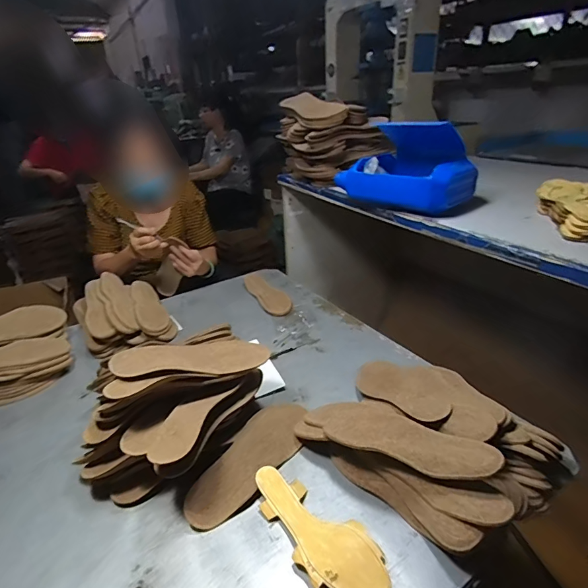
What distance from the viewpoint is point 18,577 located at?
521 millimetres

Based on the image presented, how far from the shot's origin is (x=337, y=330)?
3.308 ft

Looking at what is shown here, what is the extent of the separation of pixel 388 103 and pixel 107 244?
6.061ft

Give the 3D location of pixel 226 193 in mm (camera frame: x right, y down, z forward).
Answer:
(-485, -723, 2851)

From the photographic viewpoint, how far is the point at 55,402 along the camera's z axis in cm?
82.2

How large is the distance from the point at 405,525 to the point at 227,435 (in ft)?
1.004

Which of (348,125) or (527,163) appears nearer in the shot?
(348,125)

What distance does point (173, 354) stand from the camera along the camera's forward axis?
26.82 inches

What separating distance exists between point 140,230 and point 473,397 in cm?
90.1

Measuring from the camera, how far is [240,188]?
2.840 meters

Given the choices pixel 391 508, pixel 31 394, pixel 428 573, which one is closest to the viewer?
pixel 428 573

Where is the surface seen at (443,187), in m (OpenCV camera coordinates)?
(0.290, -0.207, 0.764)

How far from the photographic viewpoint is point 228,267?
7.504 feet

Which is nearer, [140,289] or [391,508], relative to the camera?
[391,508]

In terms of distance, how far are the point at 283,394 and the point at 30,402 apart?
21.04 inches

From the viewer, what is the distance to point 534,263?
629mm

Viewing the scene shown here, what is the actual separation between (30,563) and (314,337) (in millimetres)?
659

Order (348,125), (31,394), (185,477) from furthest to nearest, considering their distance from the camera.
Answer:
1. (348,125)
2. (31,394)
3. (185,477)

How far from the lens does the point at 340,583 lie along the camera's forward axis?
1.548ft

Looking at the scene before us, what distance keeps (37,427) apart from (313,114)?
0.990 metres

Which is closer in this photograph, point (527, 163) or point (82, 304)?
point (82, 304)

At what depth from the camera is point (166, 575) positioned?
0.503 metres

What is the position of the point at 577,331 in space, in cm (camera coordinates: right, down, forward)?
(81.1, 10.7, 112.7)
